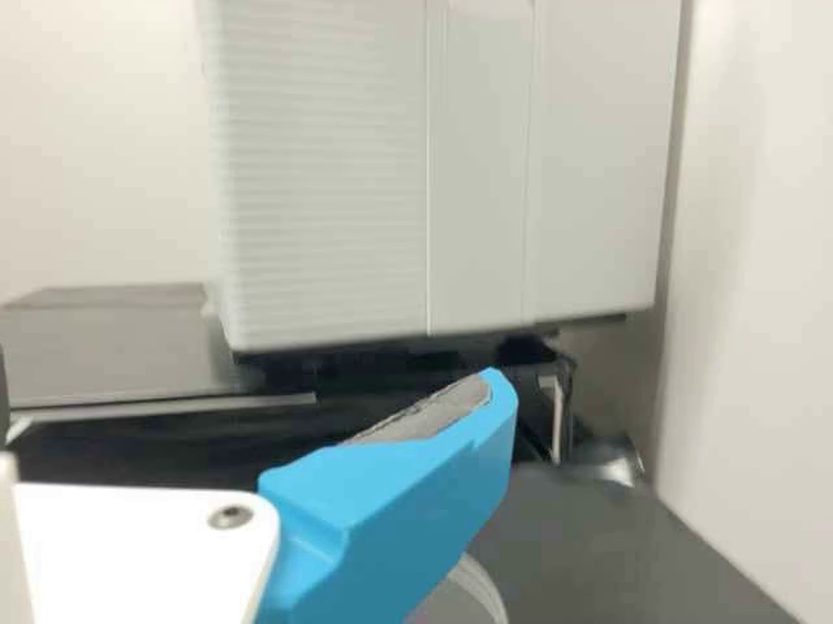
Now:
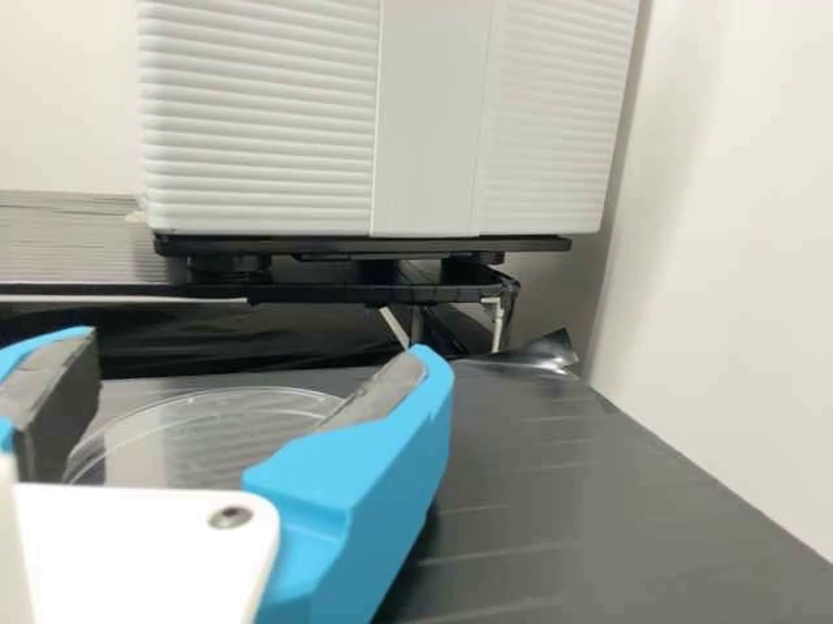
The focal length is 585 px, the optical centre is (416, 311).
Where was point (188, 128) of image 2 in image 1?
[264, 252]
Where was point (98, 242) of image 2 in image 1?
[177, 345]
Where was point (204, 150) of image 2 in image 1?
[278, 269]
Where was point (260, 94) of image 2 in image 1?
[326, 218]
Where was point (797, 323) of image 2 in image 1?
out of view
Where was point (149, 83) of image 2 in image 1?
[231, 217]
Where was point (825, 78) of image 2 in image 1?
out of view
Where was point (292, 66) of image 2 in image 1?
[353, 193]
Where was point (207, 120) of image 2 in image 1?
[281, 244]
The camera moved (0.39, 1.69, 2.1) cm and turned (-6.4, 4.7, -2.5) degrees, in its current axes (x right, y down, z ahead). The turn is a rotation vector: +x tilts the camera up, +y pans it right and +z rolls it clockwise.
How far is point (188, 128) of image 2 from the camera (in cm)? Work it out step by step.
Same point in image 1: (264, 252)
Lens distortion: small
With the camera's turn undone = (264, 252) rotated by (6.4, -4.7, 2.5) degrees = (212, 175)
Parallax in y = 175 - 128 = 47 px
Pixels from centre = 175 - 311 = -136 px
Depth = (focal length * move down - pixels from centre * move ahead) / parallax = (585 * 1.69 - (-136) * 2.1) / 47 = (988.65 - (-285.6)) / 47 = 1274.25 / 47 = 27.1 cm
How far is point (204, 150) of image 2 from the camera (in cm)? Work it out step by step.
Same point in image 1: (278, 269)
Lens distortion: small
With the camera's turn undone = (278, 269) rotated by (6.4, -4.7, 2.5) degrees = (227, 193)
Parallax in y = 193 - 150 = 43 px
Pixels from centre = 193 - 311 = -118 px
Depth = (focal length * move down - pixels from centre * move ahead) / parallax = (585 * 1.69 - (-118) * 2.1) / 43 = (988.65 - (-247.8)) / 43 = 1236.45 / 43 = 28.8 cm
